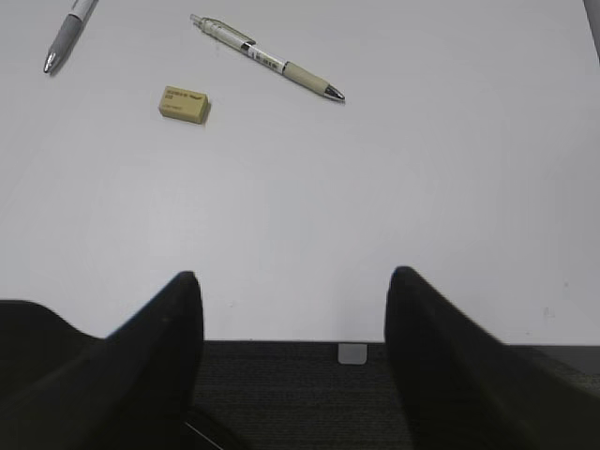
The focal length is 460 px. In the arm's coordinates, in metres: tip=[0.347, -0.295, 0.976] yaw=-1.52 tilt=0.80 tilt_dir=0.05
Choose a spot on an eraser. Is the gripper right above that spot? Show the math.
Eraser: at (180, 103)
Going straight down, the gripper lands at: (290, 377)
Gap right in the picture ≈ -0.084 m
Gap up in the picture ≈ 0.180 m
Picture right, in the arm's axes = (cos(yaw), sin(yaw)) = (cos(-1.52), sin(-1.52)) = (0.051, -0.999)
Picture up, in the arm's axes = (-sin(yaw), cos(yaw)) = (0.999, 0.051)
Move = gap right * picture right + gap up * picture up = -0.084 * (0.051, -0.999) + 0.180 * (0.999, 0.051) = (0.176, 0.093) m
Goal = tip + move = (0.347, -0.295) + (0.176, 0.093) = (0.523, -0.202) m
Length of the move = sqrt(0.176^2 + 0.093^2) = 0.199 m
Lined up (within 0.02 m)? 0.199 >= 0.02, so no
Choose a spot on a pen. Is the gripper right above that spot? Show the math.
Pen: at (213, 27)
Going straight down, the gripper lands at: (290, 377)
Gap right in the picture ≈ -0.064 m
Gap up in the picture ≈ 0.255 m
Picture right, in the arm's axes = (cos(yaw), sin(yaw)) = (cos(-1.52), sin(-1.52)) = (0.051, -0.999)
Picture up, in the arm's axes = (-sin(yaw), cos(yaw)) = (0.999, 0.051)
Move = gap right * picture right + gap up * picture up = -0.064 * (0.051, -0.999) + 0.255 * (0.999, 0.051) = (0.251, 0.077) m
Goal = tip + move = (0.347, -0.295) + (0.251, 0.077) = (0.598, -0.218) m
Length of the move = sqrt(0.251^2 + 0.077^2) = 0.263 m
Lined up (within 0.02 m)? 0.263 >= 0.02, so no
